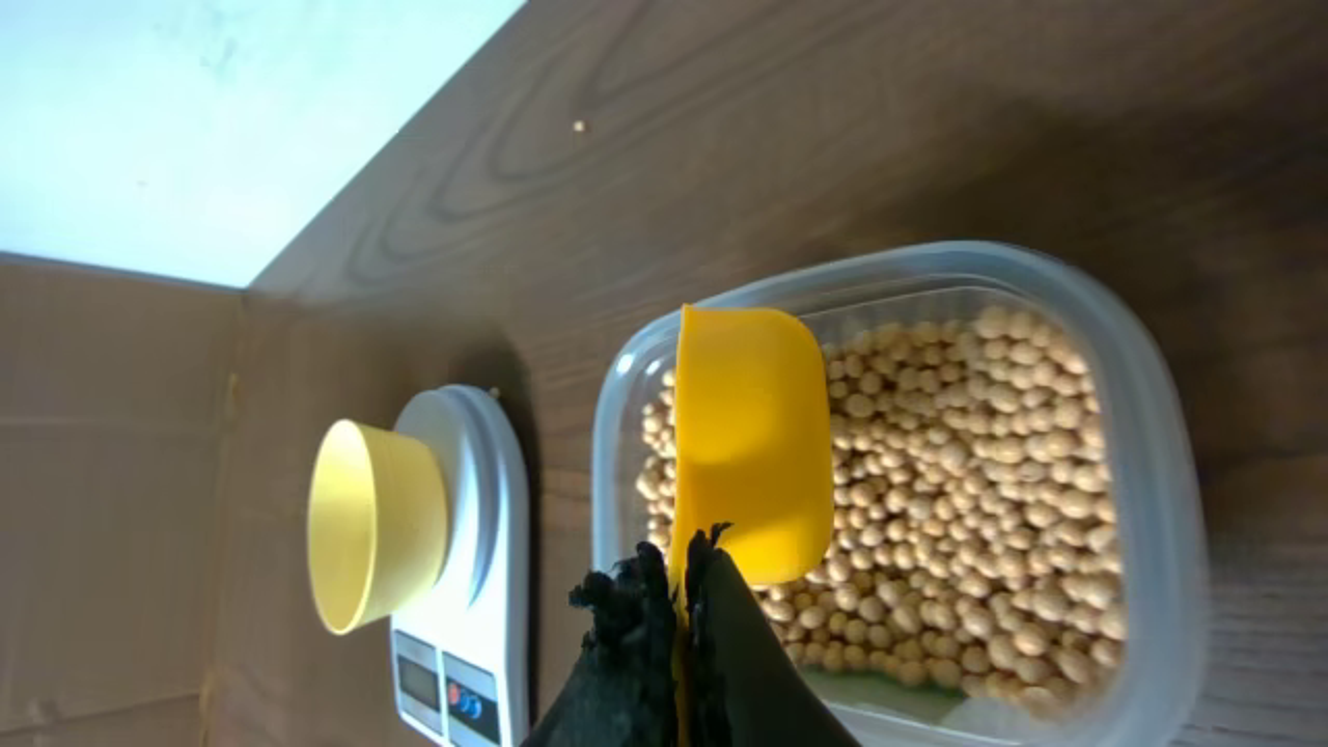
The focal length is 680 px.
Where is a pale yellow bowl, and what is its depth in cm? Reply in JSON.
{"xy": [376, 488], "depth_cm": 34.8}
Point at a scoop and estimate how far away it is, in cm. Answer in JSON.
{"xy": [750, 397], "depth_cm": 13.2}
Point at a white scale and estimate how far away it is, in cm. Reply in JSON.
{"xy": [459, 629], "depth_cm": 39.3}
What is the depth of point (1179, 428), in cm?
12.0
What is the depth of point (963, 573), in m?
0.164
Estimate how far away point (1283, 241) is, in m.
0.161
